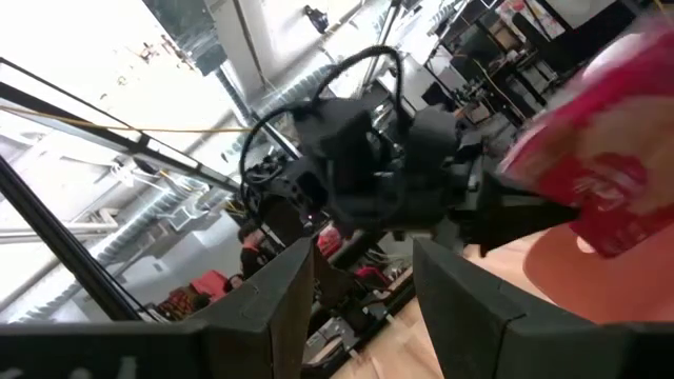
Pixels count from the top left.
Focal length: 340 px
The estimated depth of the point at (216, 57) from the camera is 3.06 meters.
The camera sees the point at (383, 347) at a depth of 0.65 meters.
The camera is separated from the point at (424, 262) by 0.10 meters.
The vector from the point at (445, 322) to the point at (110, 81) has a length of 3.46 meters.
